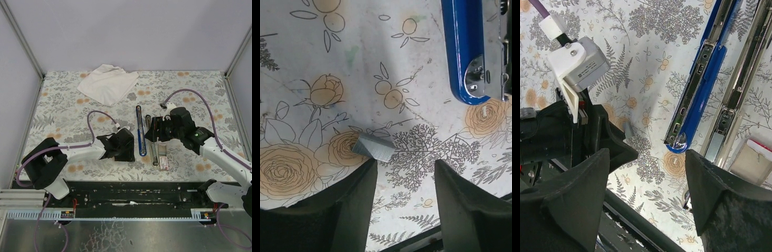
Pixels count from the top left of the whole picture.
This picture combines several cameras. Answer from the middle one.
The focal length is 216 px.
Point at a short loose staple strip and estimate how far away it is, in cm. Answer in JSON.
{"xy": [373, 148], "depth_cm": 14.0}
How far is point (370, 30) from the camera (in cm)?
11.2
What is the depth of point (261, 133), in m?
0.116
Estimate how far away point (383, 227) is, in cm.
18.5
